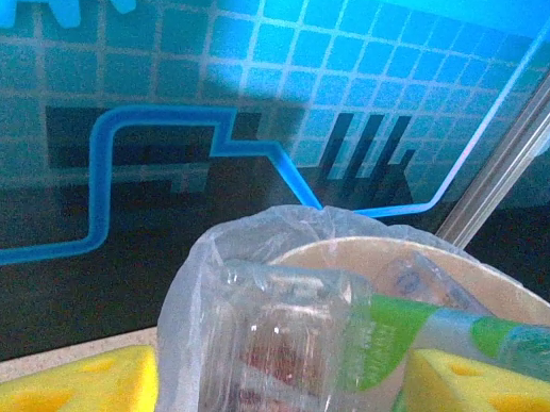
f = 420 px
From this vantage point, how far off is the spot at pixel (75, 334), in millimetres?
449

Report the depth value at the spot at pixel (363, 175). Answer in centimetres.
50.4

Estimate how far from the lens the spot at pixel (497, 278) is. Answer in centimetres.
26.4

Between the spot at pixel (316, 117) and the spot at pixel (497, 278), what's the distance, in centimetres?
22.3

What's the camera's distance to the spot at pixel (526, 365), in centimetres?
12.9

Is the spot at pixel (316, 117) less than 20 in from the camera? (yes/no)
Yes

